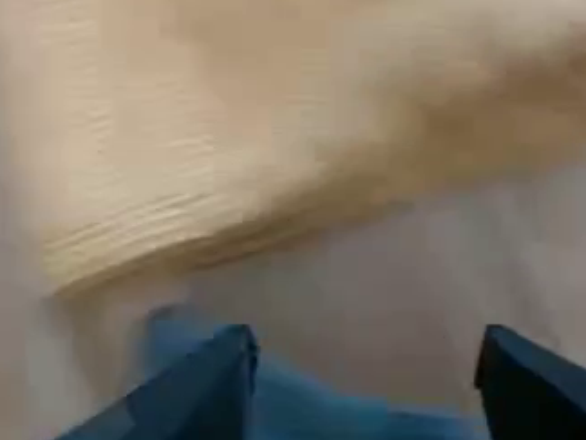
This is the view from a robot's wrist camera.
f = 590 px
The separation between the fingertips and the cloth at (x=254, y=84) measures 0.092 metres.
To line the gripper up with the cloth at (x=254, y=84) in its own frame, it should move 0.031 metres left and 0.044 metres up.
